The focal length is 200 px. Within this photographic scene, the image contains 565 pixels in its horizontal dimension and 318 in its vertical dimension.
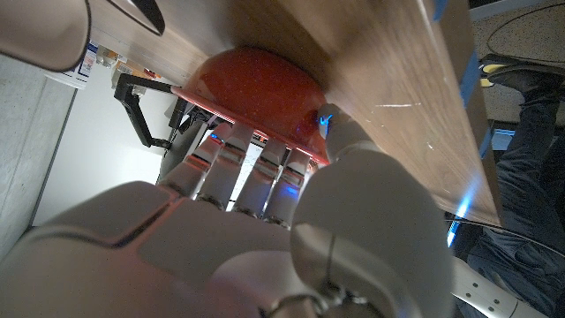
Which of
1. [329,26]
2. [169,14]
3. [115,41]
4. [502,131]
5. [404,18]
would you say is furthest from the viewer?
[502,131]

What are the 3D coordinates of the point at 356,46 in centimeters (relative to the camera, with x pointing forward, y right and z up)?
(10.4, 4.1, 5.8)

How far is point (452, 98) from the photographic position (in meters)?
0.111

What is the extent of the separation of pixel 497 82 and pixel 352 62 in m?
1.723

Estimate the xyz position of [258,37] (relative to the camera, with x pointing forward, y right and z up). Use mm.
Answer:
(138, -14, 82)

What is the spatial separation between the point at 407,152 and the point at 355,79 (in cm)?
16.6

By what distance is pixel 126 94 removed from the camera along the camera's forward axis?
2.441ft

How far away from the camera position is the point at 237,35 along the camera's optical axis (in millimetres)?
151

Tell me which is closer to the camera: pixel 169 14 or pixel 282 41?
pixel 282 41

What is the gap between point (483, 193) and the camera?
11.14 inches

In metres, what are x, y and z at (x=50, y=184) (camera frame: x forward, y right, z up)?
(1.849, -2.151, -0.178)

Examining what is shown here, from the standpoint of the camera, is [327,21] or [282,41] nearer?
[327,21]

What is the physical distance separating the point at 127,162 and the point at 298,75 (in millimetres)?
2636

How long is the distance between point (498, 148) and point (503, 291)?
184.2 cm

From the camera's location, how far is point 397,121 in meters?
0.175

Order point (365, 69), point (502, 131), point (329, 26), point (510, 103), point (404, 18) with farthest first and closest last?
point (502, 131) > point (510, 103) > point (365, 69) > point (329, 26) > point (404, 18)

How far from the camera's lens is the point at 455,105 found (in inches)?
4.60

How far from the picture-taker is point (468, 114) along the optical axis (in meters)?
0.124

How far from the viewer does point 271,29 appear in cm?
12.3

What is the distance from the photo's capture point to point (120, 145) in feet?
6.850

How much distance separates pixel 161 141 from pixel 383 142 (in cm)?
104.3

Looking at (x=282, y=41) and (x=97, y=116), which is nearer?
(x=282, y=41)

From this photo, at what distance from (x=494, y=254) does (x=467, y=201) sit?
1.136 metres
